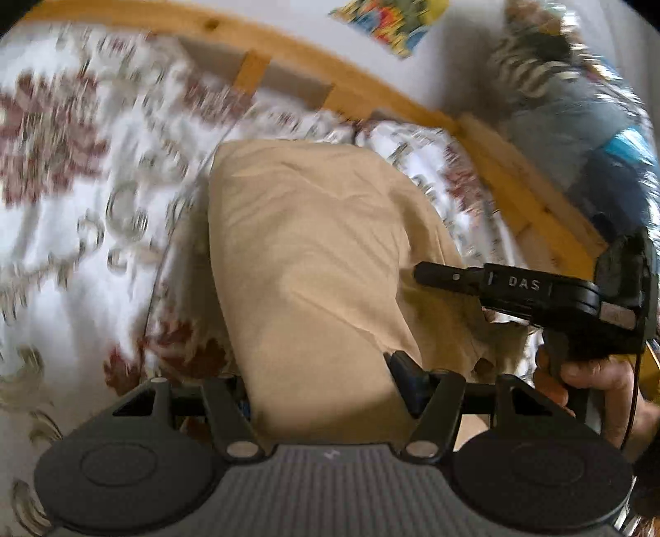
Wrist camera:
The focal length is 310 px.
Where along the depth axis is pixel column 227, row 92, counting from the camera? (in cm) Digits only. 42.3
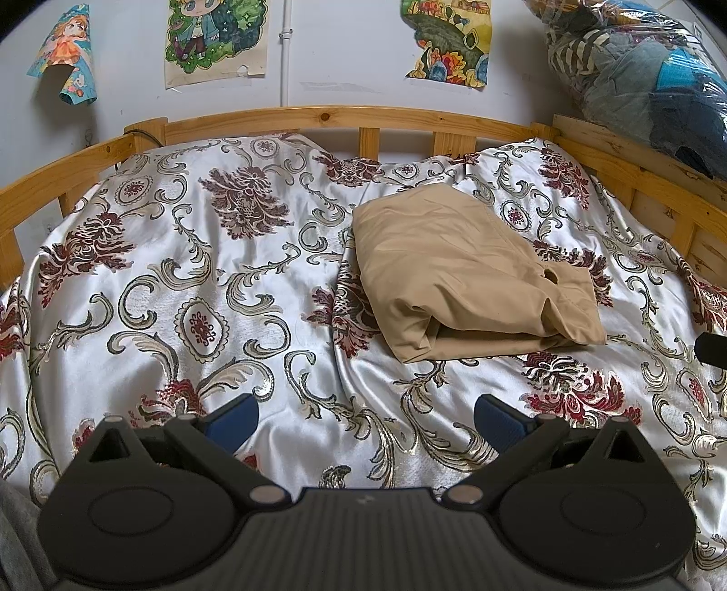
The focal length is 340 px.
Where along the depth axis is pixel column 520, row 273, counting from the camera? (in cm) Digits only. 35.6
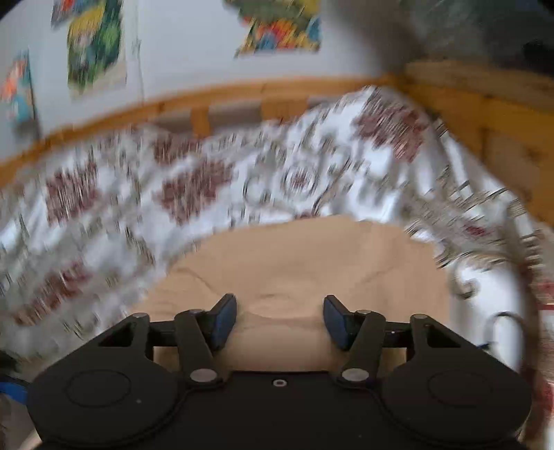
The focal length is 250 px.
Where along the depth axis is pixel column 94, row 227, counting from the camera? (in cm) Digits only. 40.1
